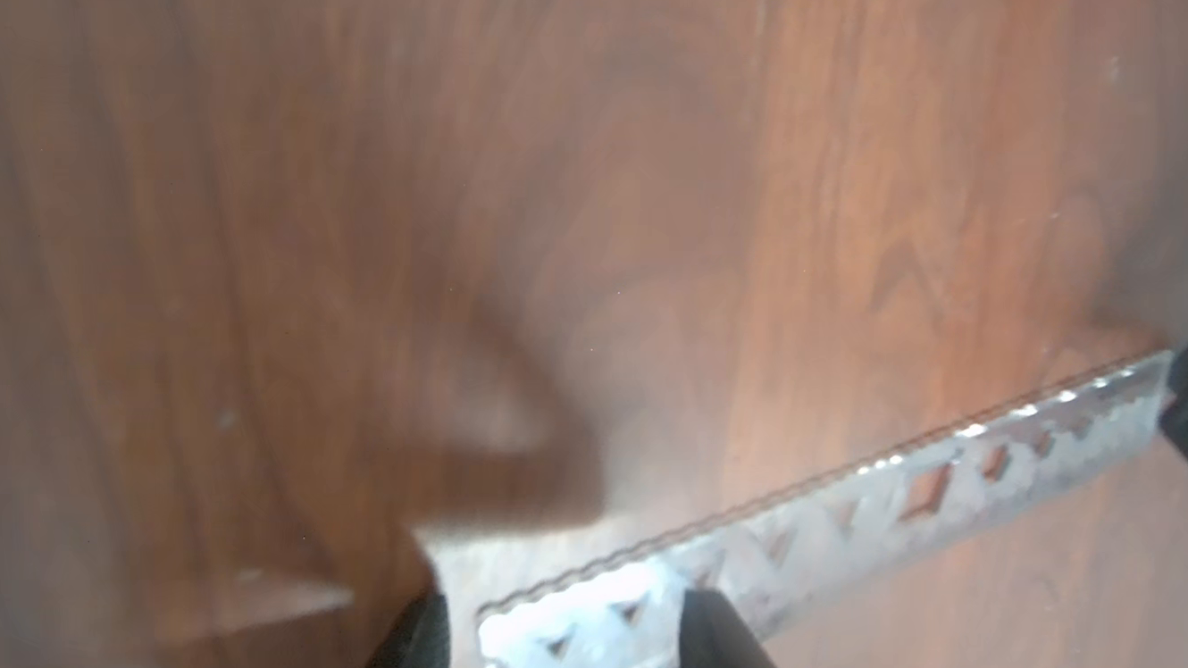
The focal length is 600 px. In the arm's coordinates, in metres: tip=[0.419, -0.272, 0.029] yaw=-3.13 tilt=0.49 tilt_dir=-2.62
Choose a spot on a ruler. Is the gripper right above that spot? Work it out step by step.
Ruler: at (580, 639)
Spot straight below the gripper: (547, 558)
Offset right in the picture ≈ 0.006 m
Offset up in the picture ≈ -0.018 m
Picture right, in the arm's axes = (cos(yaw), sin(yaw)) = (cos(-3.13), sin(-3.13)) = (-1.000, -0.012)
Picture up, in the arm's axes = (-sin(yaw), cos(yaw)) = (0.012, -1.000)
Move = offset right × picture right + offset up × picture up = 0.006 × (-1.000, -0.012) + (-0.018) × (0.012, -1.000) = (-0.006, 0.018) m
Goal = tip + move = (0.419, -0.272) + (-0.006, 0.018) = (0.413, -0.254) m
Length of the move = √((-0.006)² + 0.018²) = 0.019 m
Lined up (within 0.02 m)? 0.019 < 0.02, so yes
